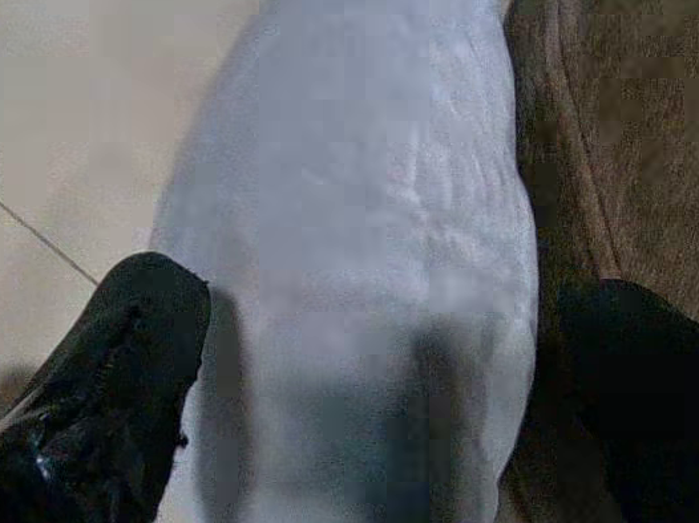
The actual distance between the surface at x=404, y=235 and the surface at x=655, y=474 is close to 0.07 m.
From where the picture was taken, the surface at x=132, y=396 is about 0.07 m away.
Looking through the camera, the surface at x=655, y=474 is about 0.07 m away.
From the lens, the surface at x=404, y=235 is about 0.12 m away.
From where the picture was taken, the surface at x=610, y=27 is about 0.17 m away.
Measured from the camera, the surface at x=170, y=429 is 0.08 m away.
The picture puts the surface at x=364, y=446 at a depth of 0.10 m.
